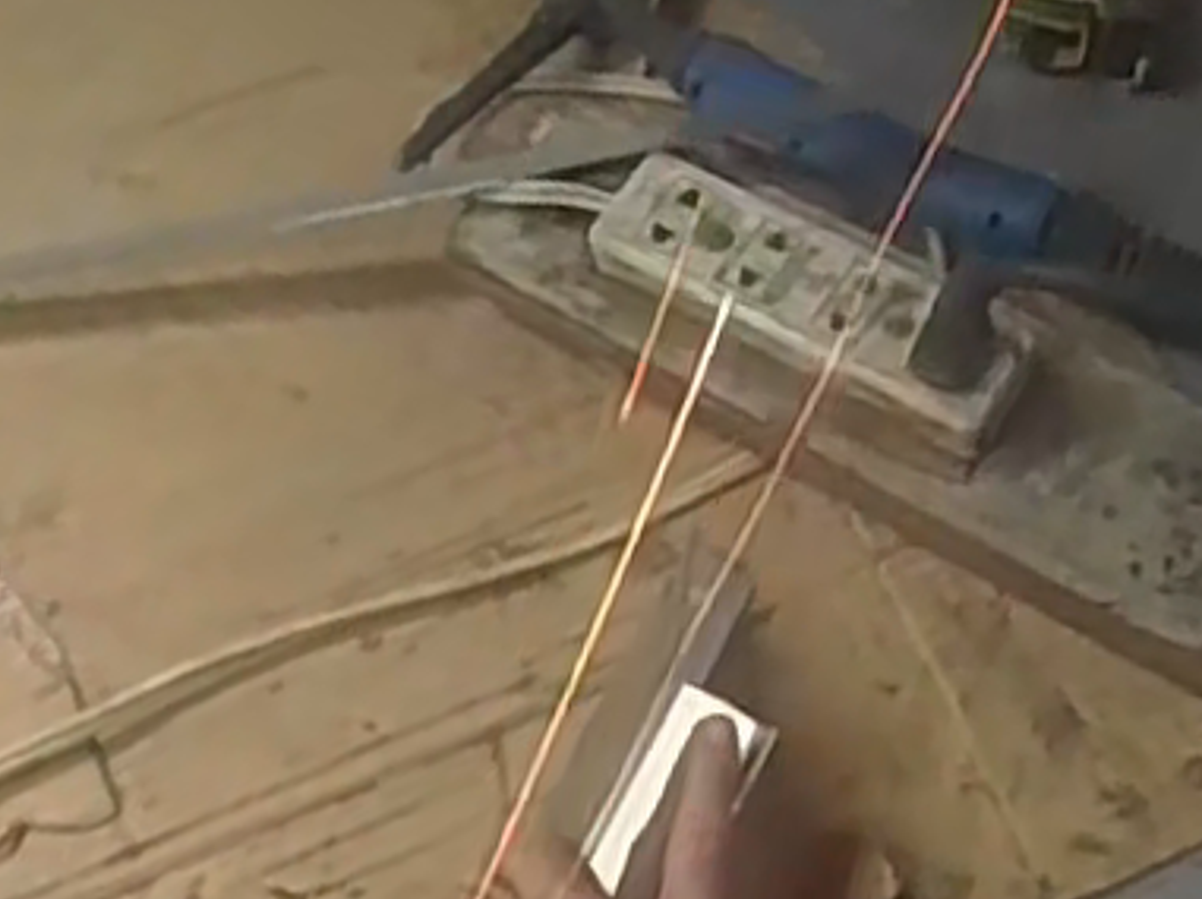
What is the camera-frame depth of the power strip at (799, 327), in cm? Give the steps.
Edges: (627, 177), (1003, 421)
True size parallel to the image plane ≈ 14.5 cm
Size in pixels = √((1003 - 627)² + (421 - 177)²) = 448 px
Focal length ≈ 1860 px
Depth = focal length × true size / size in pixels = 1860 × 14.5 / 448 = 60.2 cm
